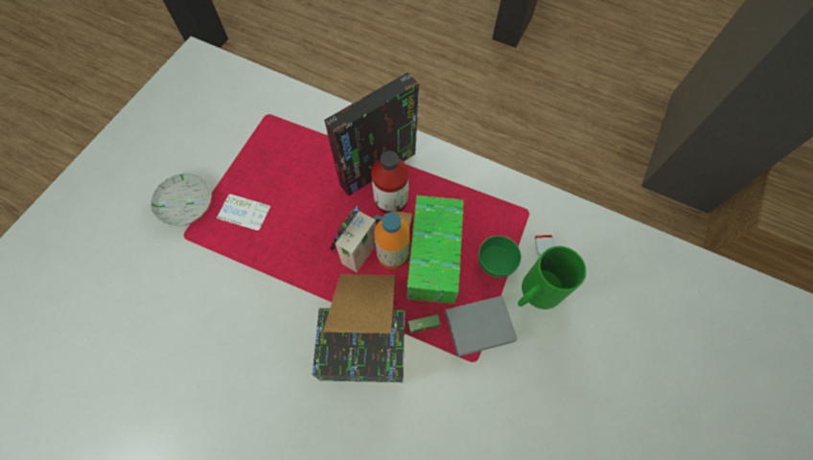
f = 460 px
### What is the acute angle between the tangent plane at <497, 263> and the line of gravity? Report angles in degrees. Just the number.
90

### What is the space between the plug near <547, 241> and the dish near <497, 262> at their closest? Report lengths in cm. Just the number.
4.1

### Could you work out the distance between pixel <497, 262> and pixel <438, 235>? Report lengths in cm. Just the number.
13.2

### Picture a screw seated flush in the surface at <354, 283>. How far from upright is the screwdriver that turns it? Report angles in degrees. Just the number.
44

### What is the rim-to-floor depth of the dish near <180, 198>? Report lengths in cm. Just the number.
1.3

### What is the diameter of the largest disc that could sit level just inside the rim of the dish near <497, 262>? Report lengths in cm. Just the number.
7.2

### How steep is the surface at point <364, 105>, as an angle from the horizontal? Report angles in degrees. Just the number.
0

